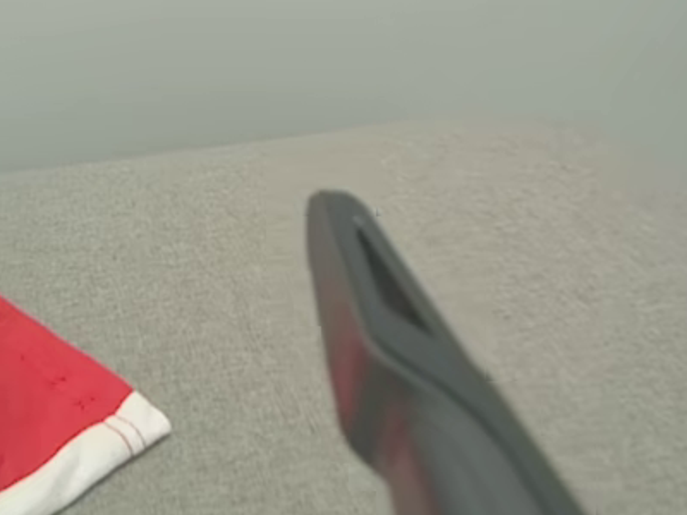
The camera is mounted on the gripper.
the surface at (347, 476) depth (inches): 10.1
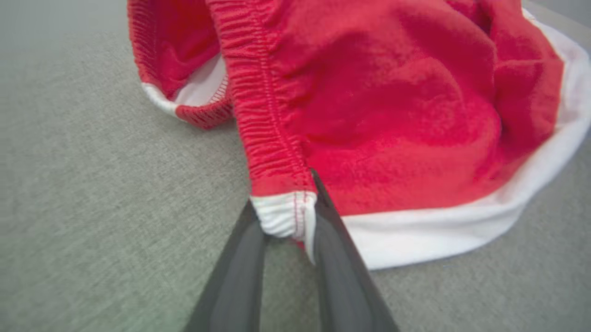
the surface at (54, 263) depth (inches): 3.2
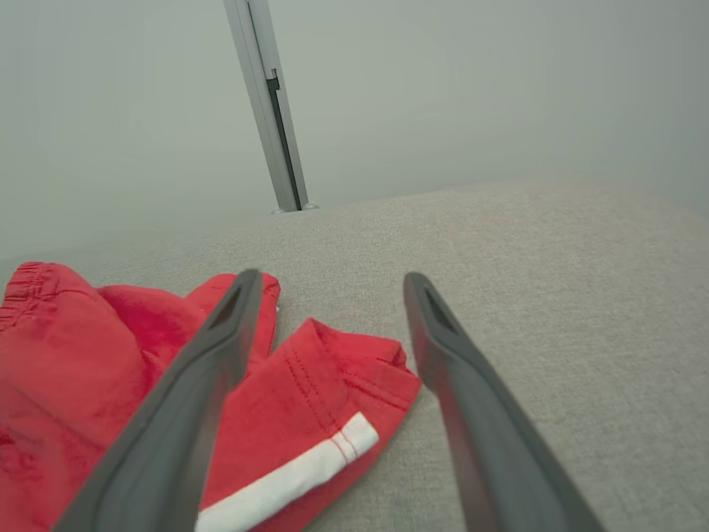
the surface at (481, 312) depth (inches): 9.6
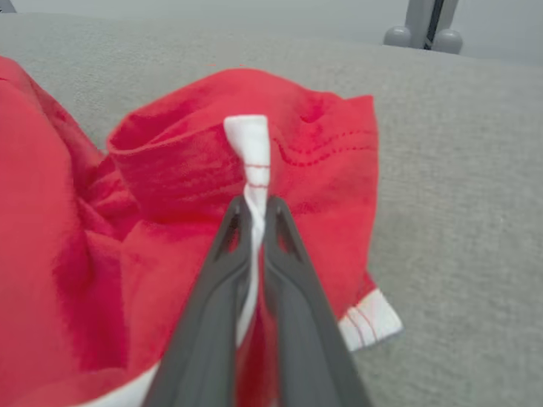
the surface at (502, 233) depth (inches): 6.3
